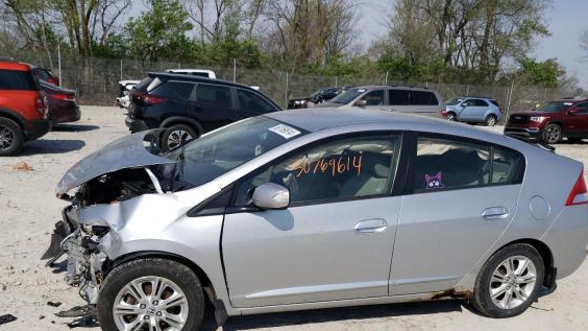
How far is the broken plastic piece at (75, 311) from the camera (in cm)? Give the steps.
Endpoints: (55, 313), (96, 310)
Real span ~ 30.3 cm
Apparent span = sqrt((96 - 55)**2 + (313 - 310)**2) = 41 px
Focal length ~ 560 px
Distance = focal length * real span / apparent span = 560 * 30.3 / 41 = 413.9 cm
